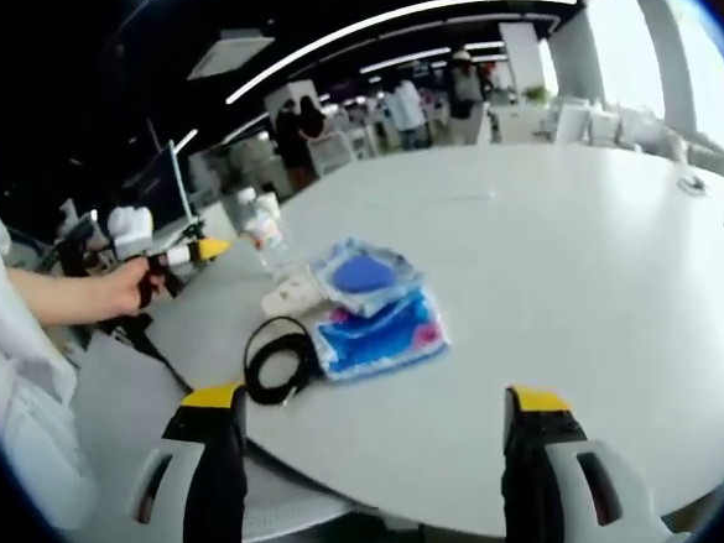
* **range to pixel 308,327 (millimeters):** 352
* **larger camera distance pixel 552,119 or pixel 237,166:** pixel 237,166
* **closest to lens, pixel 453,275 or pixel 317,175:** pixel 453,275
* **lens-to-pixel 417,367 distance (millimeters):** 249
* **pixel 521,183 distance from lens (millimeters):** 526
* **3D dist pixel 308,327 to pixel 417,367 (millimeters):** 167
